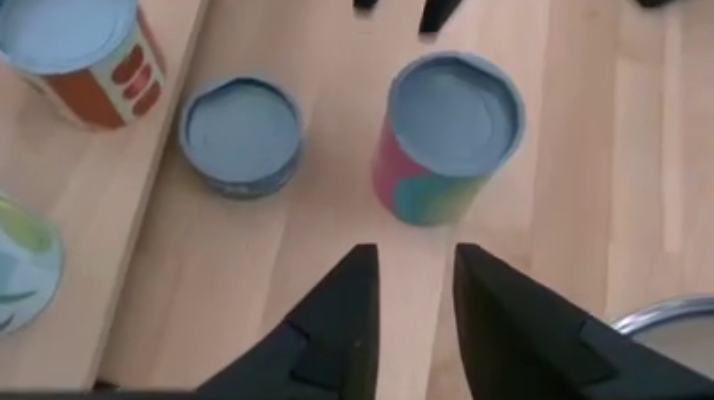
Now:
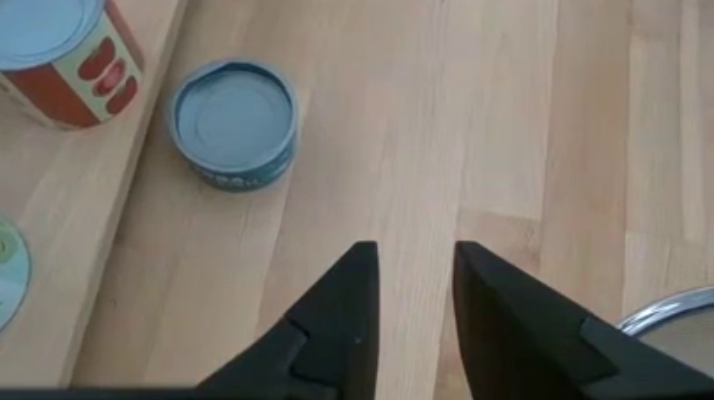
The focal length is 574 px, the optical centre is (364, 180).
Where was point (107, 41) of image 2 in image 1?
[137, 48]
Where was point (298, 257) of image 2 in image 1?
[305, 256]
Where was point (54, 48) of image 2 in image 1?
[89, 54]
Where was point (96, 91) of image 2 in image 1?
[125, 94]
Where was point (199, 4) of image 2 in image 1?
[215, 16]
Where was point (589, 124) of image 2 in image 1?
[578, 138]
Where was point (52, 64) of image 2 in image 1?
[88, 69]
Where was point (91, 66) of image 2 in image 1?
[122, 71]
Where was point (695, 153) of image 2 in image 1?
[676, 167]
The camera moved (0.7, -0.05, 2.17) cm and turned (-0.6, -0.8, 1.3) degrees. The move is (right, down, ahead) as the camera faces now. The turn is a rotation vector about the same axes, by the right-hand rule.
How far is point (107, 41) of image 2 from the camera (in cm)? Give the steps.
Match in image 1: (137, 48)
Lens distortion: small
Without the rotation = (137, 48) rotated by (0.6, 0.8, -1.3) degrees = (143, 47)
Parallax in x = 143 - 107 = 36 px
Pixels from centre = 143 - 364 = -221 px
Depth = (focal length * move right - pixels from centre * move ahead) / parallax = (574 * 0.7 - (-221) * 2.17) / 36 = (401.8 - (-479.57)) / 36 = 881.37 / 36 = 24.5 cm
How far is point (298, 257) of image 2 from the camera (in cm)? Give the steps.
Match in image 1: (305, 256)
Lens distortion: small
Without the rotation = (305, 256) rotated by (0.6, 0.8, -1.3) degrees = (315, 251)
Parallax in x = 315 - 298 = 17 px
Pixels from centre = 315 - 364 = -49 px
Depth = (focal length * move right - pixels from centre * move ahead) / parallax = (574 * 0.7 - (-49) * 2.17) / 17 = (401.8 - (-106.33)) / 17 = 508.13 / 17 = 29.9 cm
